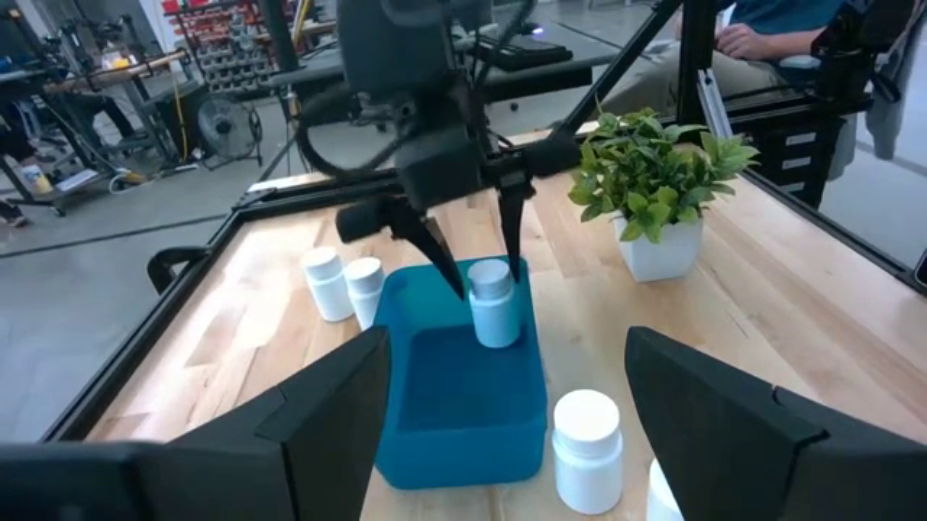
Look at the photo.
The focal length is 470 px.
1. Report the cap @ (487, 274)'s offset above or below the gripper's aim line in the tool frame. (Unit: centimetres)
8 cm down
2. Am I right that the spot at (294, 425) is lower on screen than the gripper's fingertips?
yes
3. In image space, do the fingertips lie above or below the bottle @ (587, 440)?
above
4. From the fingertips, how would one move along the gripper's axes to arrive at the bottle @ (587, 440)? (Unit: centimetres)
5 cm right, 11 cm down, 10 cm forward
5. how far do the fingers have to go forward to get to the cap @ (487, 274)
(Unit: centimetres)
25 cm
